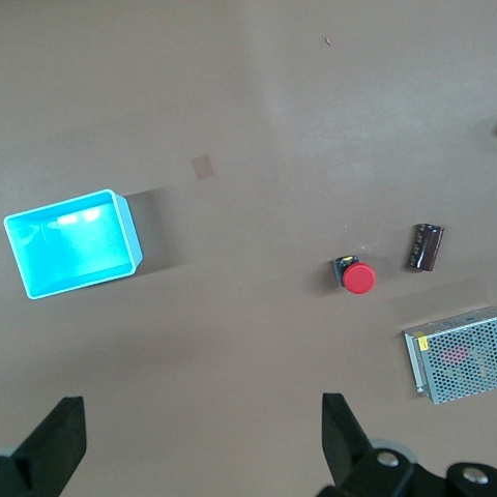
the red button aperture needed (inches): 1.5
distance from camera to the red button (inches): 19.2
